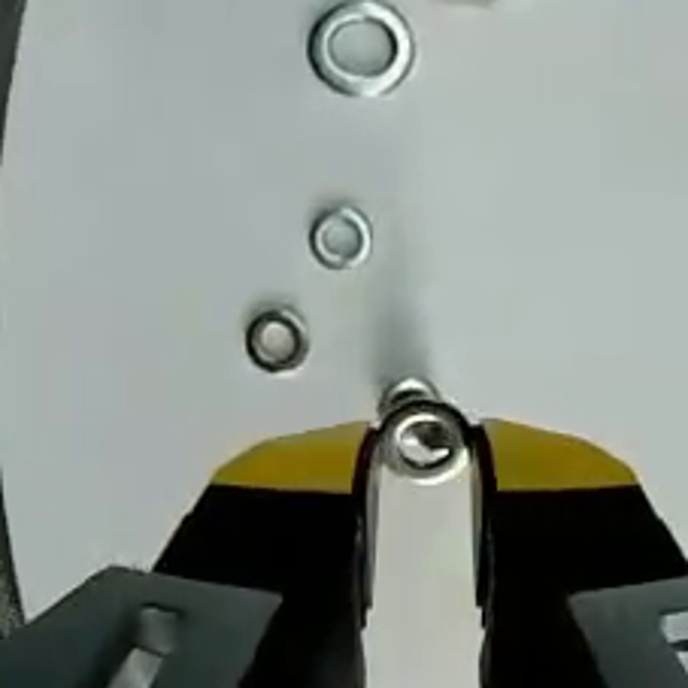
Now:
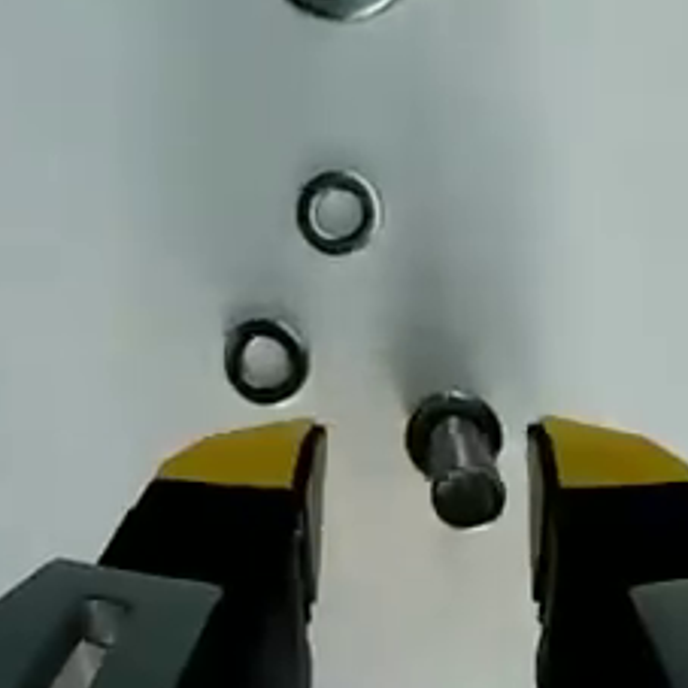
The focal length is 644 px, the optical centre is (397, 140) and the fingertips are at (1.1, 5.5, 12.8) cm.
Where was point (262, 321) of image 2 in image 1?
[274, 312]
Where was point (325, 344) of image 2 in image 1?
[323, 334]
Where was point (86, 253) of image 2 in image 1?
[134, 252]
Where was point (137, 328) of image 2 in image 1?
[174, 312]
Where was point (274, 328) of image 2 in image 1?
[284, 318]
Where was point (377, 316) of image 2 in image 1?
[364, 318]
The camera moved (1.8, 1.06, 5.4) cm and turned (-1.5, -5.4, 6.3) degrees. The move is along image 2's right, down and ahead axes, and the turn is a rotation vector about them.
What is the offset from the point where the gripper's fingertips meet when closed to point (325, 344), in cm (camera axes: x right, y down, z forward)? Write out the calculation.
In image 1: (323, 334)
Lens distortion: small
Corrected for the turn = (323, 334) rotated by (1.5, 5.4, -6.3) degrees = (405, 318)
Parallax in x = 405 - 325 = 80 px
Pixels from centre = 405 - 397 = 8 px
Depth = (focal length · move right - pixels from centre · move ahead) / parallax = (644 · 1.8 - 8 · 5.4) / 80 = (1159.2 - 43.2) / 80 = 1116 / 80 = 13.9 cm
Right of the camera ≈ -1.6 cm
Down from the camera ≈ 4.6 cm
Offset = (right, down, depth) - fingertips = (-1.6, 4.6, 13.9) - (1.1, 5.5, 12.8) = (-2.7, -0.9, 1.1) cm
Would closing now pinch that exact spot? maybe
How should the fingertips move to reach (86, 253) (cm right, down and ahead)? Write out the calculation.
In image 1: (134, 252)
Lens distortion: too large to triangulate
Depth by eye ≈ 14.5 cm
Right of the camera ≈ -7.7 cm
Down from the camera ≈ 2.8 cm
Offset = (right, down, depth) - fingertips = (-7.7, 2.8, 14.5) - (1.1, 5.5, 12.8) = (-8.8, -2.7, 1.7) cm
Would closing now pinch that exact spot? no
